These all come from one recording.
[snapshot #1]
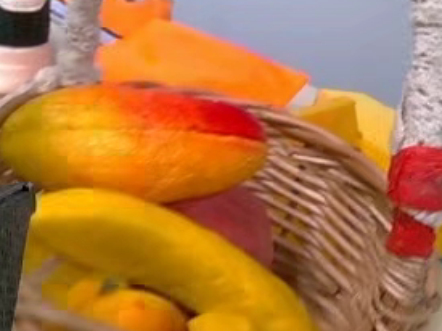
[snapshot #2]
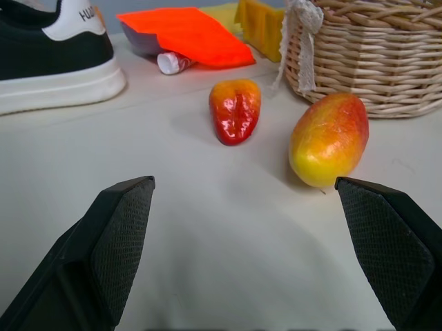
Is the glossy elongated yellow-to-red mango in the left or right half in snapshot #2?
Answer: right
